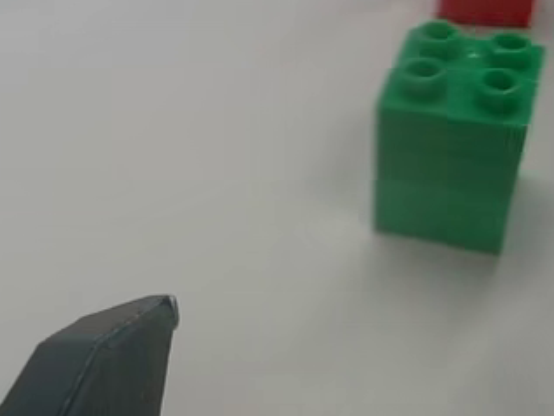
<question>Give the depth of the spot at (x=341, y=226) relative to the camera. Give it in cm. Digits only.</question>
<answer>16.5</answer>
<question>Give the depth of the spot at (x=491, y=81) relative to the camera. Give it in cm. Digits only.</question>
<answer>14.5</answer>
<question>Give the depth of the spot at (x=355, y=196) relative to the camera. Give it in cm. Digits only.</question>
<answer>17.2</answer>
